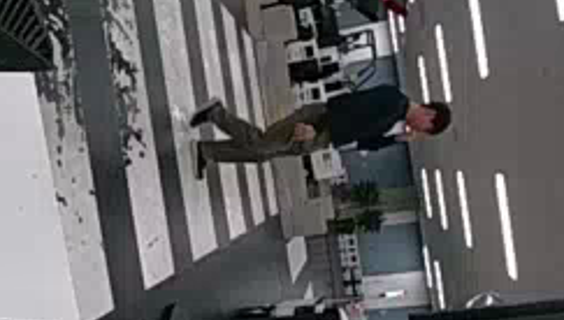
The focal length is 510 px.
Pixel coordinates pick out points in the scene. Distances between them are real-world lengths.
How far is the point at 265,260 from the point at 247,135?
5.725 feet

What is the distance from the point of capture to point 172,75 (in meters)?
3.281

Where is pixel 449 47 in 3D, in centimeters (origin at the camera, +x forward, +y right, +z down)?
(792.5, 247.8, -167.3)

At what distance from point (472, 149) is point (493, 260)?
1.562m

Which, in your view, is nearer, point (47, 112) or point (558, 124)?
point (47, 112)

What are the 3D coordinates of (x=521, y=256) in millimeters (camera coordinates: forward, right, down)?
(5736, 2624, 1076)

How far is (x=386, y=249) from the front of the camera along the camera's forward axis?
13.802 meters

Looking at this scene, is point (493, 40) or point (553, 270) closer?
point (553, 270)

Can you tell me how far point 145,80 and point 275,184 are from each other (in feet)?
12.455

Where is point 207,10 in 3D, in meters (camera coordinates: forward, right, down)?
(4.492, -0.665, -1.313)

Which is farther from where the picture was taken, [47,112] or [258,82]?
[258,82]

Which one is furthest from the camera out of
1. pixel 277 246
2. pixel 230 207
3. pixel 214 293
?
pixel 277 246

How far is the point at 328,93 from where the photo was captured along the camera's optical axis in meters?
9.748

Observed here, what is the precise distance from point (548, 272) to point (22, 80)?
17.439 ft

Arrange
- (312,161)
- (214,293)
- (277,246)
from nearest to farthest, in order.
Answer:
(214,293) → (277,246) → (312,161)

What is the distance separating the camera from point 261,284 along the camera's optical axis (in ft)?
15.865

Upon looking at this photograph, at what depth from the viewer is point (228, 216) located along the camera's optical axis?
4060 mm

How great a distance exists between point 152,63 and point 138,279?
1.313 m

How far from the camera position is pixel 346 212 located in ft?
45.718

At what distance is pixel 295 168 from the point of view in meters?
7.743

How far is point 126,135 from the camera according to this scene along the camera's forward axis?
8.057 ft

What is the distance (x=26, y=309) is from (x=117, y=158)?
1926mm

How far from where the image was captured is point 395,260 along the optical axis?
13.664m
